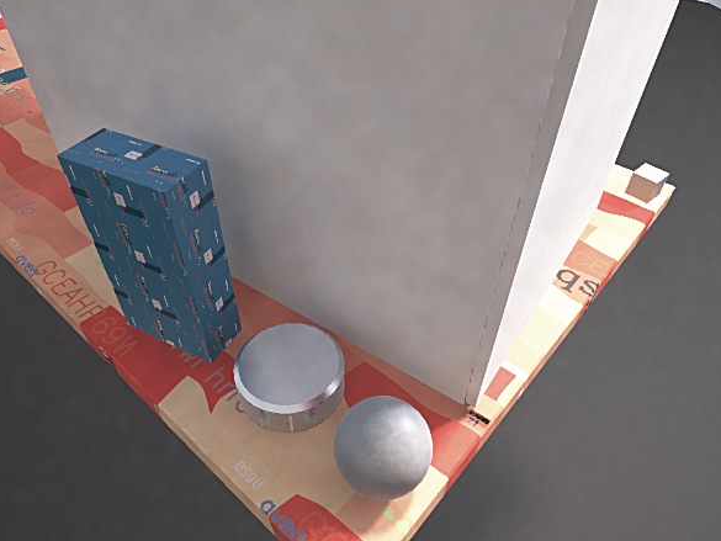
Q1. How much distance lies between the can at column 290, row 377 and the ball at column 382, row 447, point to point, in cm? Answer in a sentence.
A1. The direct distance between the can at column 290, row 377 and the ball at column 382, row 447 works out to 10.0 centimeters.

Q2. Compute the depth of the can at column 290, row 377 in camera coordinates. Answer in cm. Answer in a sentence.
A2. Looking through the camera, the can at column 290, row 377 is about 39.9 centimeters away.

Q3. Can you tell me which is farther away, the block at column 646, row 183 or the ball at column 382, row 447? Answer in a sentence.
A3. Between the block at column 646, row 183 and the ball at column 382, row 447, the more distant from the lens is the block.

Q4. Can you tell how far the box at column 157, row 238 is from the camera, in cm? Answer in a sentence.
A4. The box at column 157, row 238 is at a depth of 36.5 centimeters.

